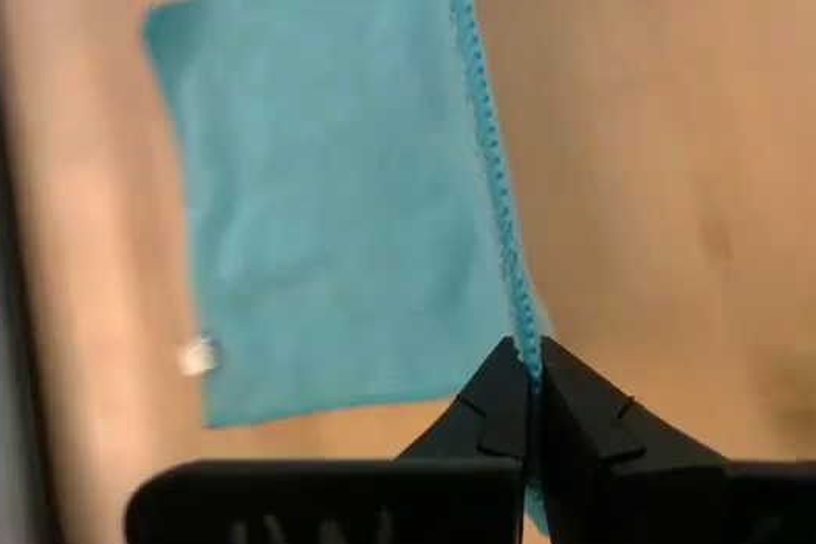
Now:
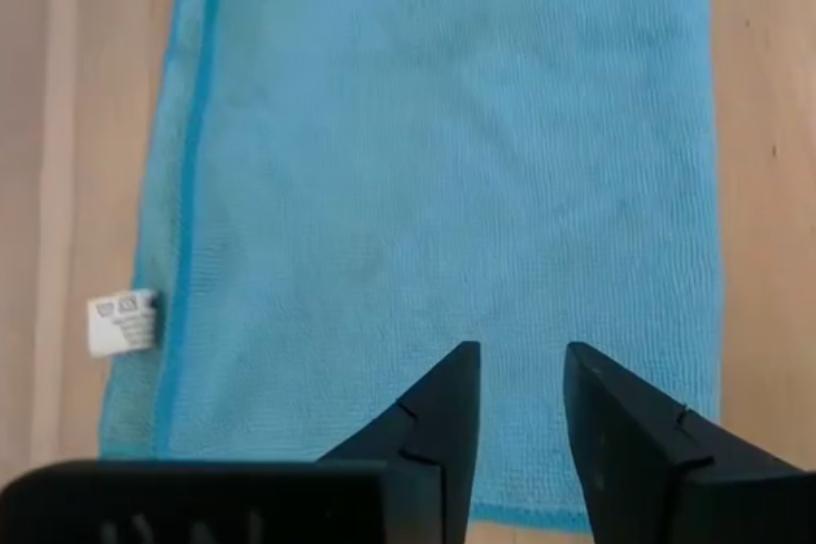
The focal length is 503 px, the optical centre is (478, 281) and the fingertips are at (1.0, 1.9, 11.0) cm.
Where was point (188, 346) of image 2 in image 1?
[236, 363]
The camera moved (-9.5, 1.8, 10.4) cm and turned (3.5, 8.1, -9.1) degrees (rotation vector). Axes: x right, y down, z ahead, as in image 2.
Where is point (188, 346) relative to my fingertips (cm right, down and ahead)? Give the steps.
In image 1: (236, 363)
Lens distortion: small
With the camera's turn undone = (236, 363) rotated by (-3.5, -8.1, 9.1) degrees = (125, 354)
Shift in x = 125 - 188 = -63 px
Pixels from centre = 125 - 478 = -353 px
Depth = (focal length * move right - pixels from centre * move ahead) / shift = (503 * (-9.5) - (-353) * 10.4) / (-63) = (-4778.5 - (-3671.2)) / (-63) = -1107.3 / (-63) = 17.6 cm
Right of the camera ~ -10.3 cm
Down from the camera ~ 2.3 cm
Offset = (right, down, depth) - fingertips = (-10.3, 2.3, 17.6) - (1.0, 1.9, 11.0) = (-11.3, 0.4, 6.6) cm
Between the fingers? no
